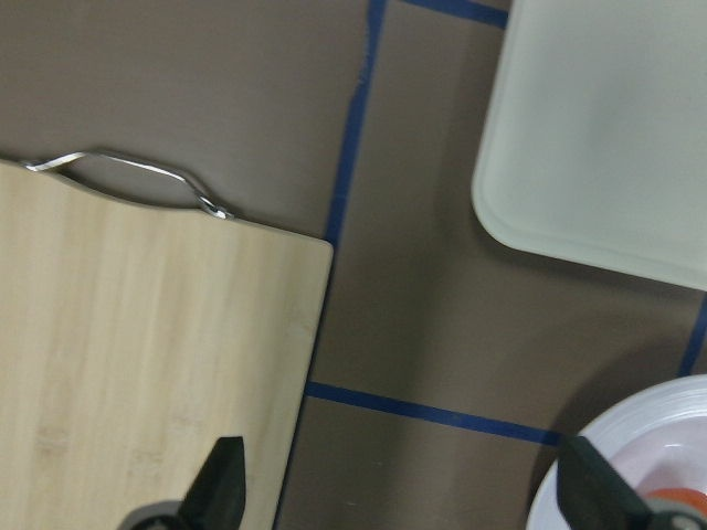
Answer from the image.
Is 9 centimetres more than the distance from the fingertips to the board at pixel <145, 364>?
Nope.

